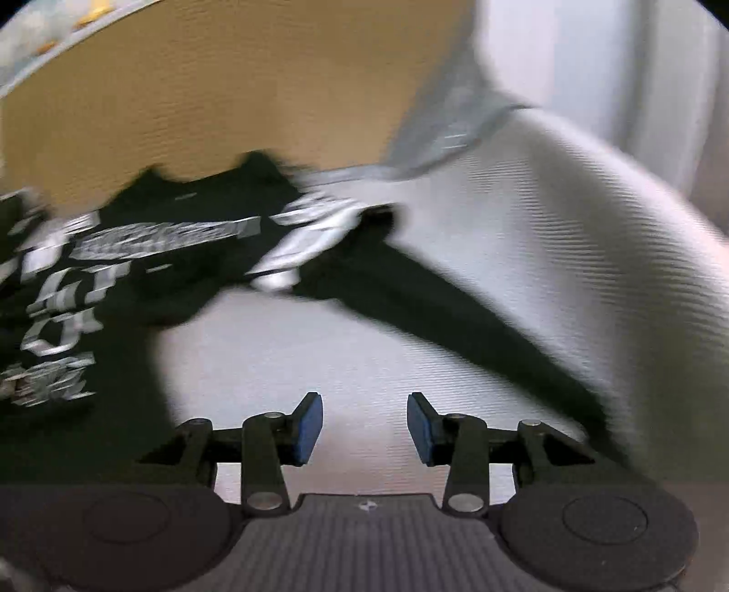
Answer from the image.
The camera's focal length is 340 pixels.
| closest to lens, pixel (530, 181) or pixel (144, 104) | pixel (530, 181) |
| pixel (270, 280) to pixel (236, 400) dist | 15.2 centimetres |
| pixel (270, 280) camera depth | 38.2 centimetres |
